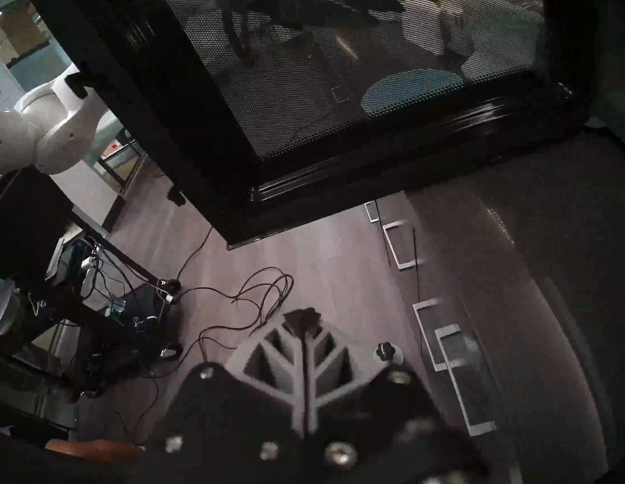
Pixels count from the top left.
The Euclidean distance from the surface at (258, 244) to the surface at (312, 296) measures 51.1 centimeters.
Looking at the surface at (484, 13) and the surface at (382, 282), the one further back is the surface at (382, 282).
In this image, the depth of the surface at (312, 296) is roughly 123.5 centimeters.
